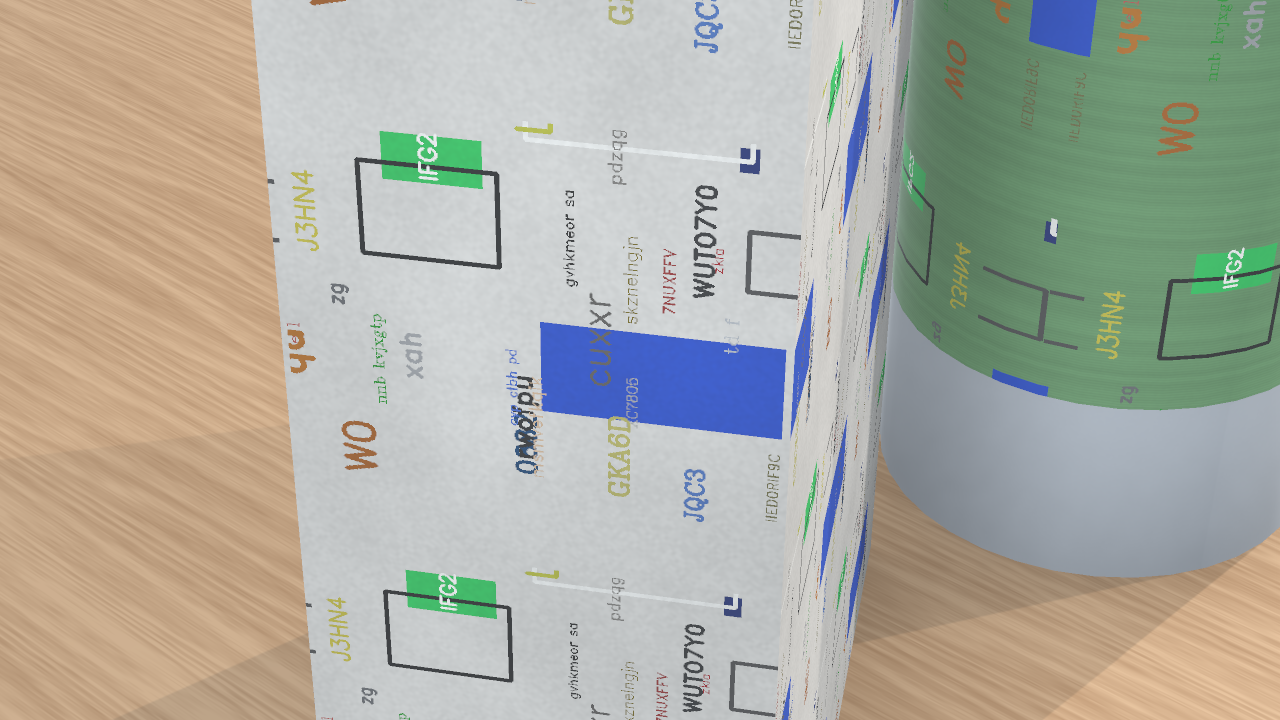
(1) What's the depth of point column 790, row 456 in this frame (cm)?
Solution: 27.0 centimeters
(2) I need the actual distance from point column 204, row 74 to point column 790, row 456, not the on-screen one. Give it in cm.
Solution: 40.5 centimeters
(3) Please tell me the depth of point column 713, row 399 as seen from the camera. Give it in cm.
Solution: 26.6 centimeters
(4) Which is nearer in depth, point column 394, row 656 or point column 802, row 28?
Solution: point column 802, row 28
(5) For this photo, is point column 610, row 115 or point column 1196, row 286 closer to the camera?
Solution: point column 610, row 115
